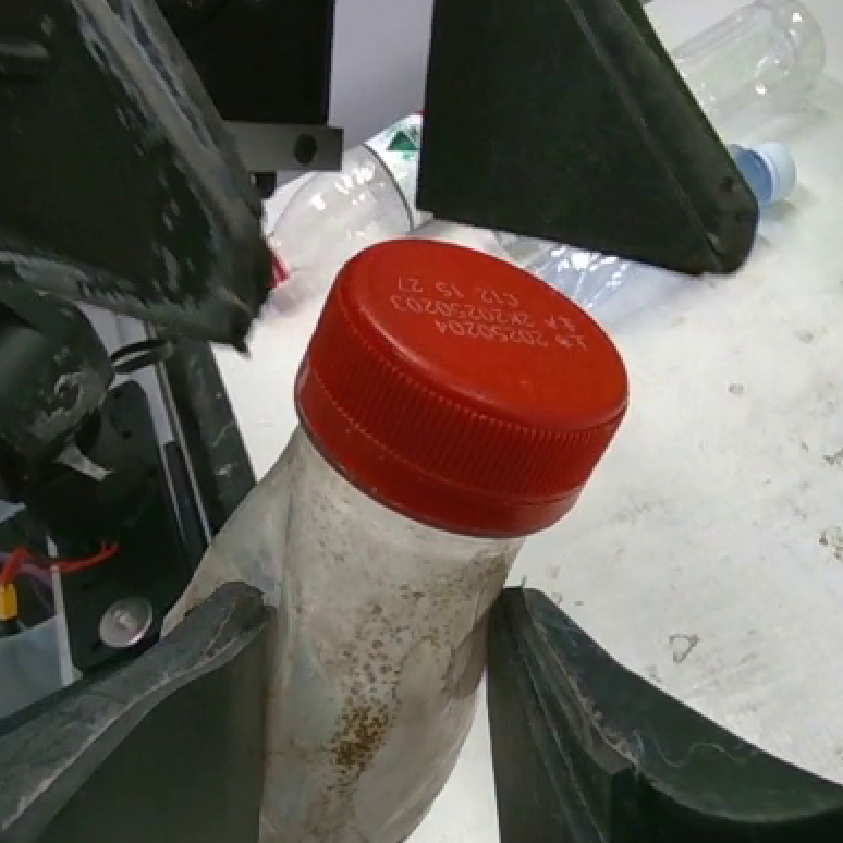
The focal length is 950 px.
the red cap grasp width (cm) = 3.6
the red cap depth estimate (cm) = 10.3
